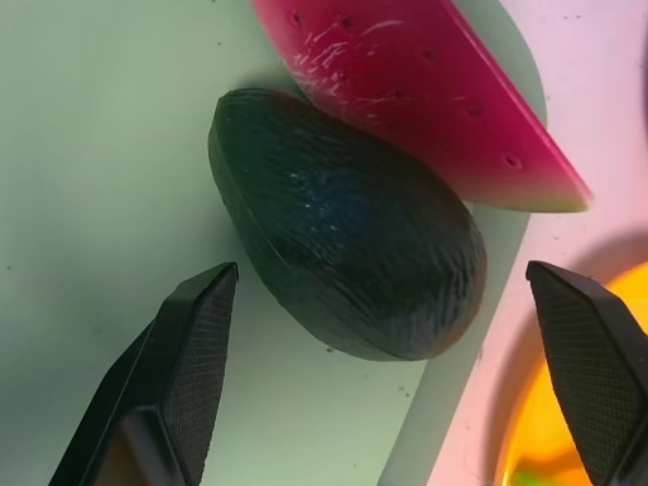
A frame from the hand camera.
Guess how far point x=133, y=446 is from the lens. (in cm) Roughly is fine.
8 centimetres
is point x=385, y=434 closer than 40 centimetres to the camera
yes
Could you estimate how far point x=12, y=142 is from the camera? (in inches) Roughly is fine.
5 inches
